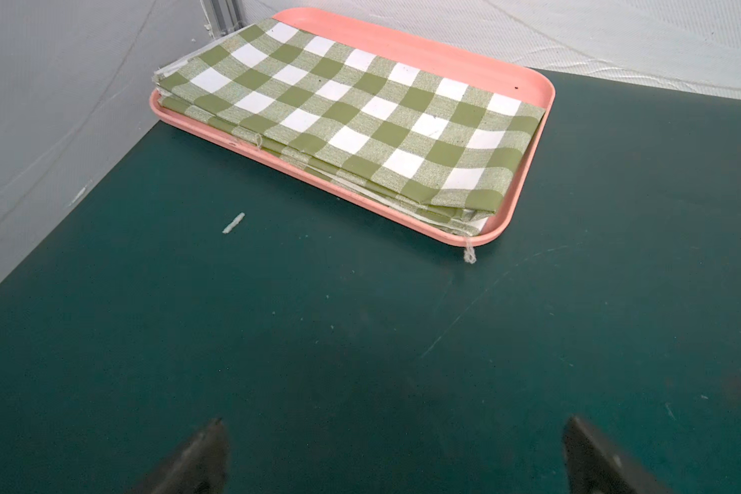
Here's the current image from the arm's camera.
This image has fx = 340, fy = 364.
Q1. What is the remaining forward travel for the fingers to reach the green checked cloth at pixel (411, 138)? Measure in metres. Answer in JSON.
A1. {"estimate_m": 0.205}

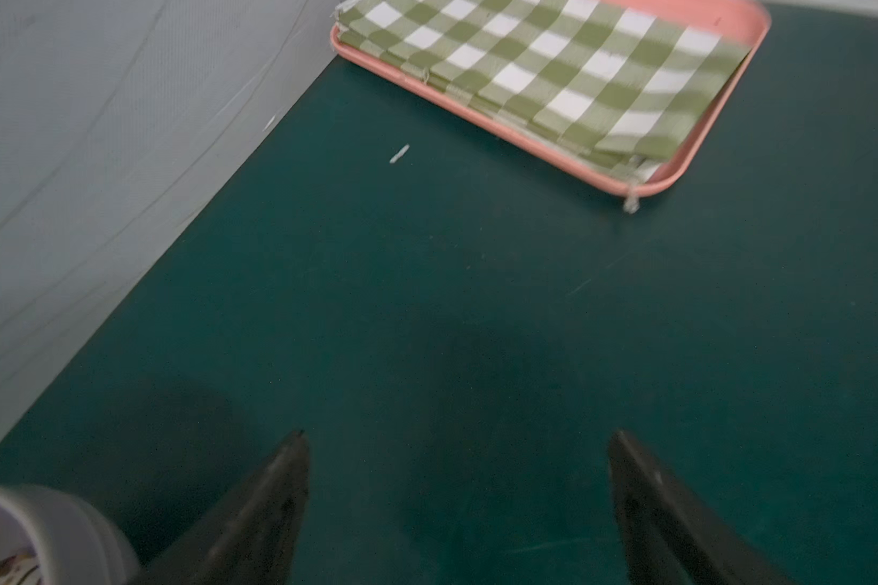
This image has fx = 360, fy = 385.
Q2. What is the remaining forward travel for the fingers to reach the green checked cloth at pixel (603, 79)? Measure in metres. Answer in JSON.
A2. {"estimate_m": 0.212}

